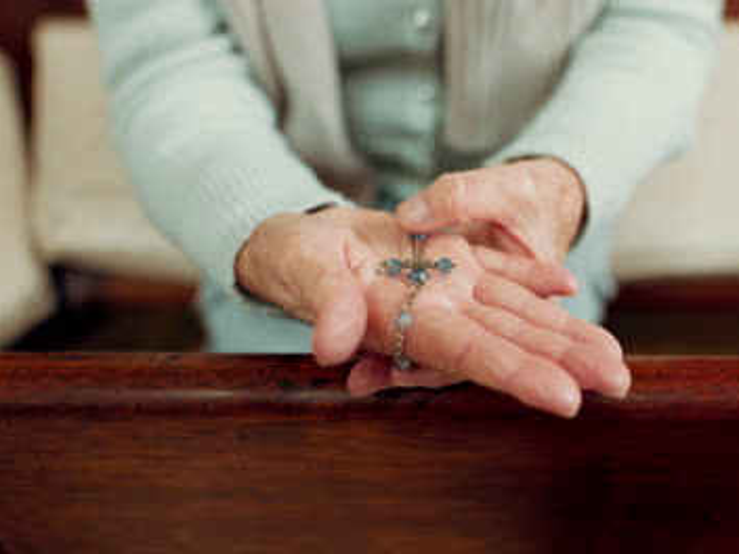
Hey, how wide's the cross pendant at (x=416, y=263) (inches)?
1.1

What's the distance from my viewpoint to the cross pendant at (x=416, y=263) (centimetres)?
34.4

